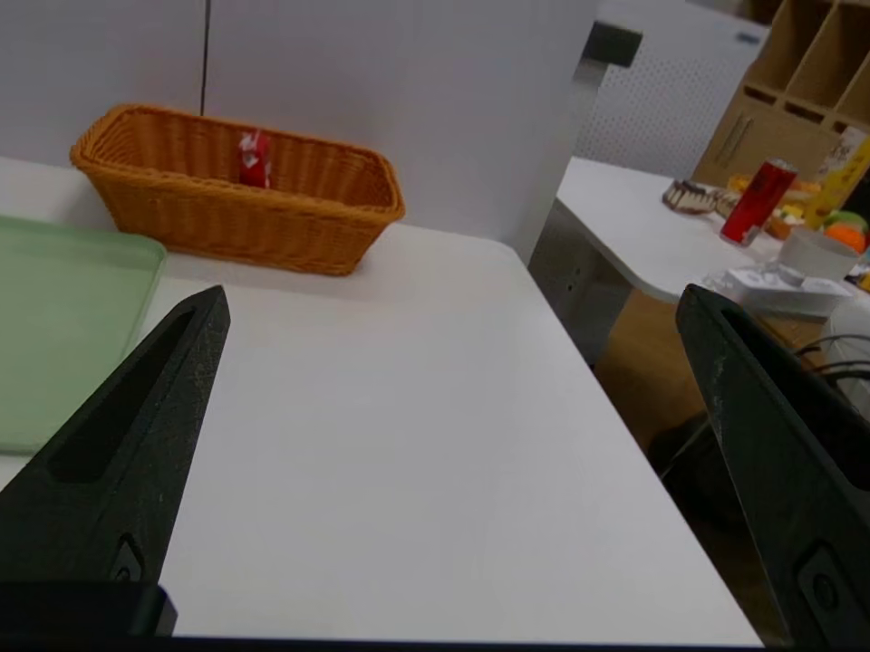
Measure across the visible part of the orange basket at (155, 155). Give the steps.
Real span ≈ 27.1 cm
Opposite edges: (70, 160), (390, 222)
Apparent span = sqrt((390 - 70)^2 + (222 - 160)^2) = 326 px
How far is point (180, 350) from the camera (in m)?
0.098
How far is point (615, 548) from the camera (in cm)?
38.7
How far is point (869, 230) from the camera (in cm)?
99.7
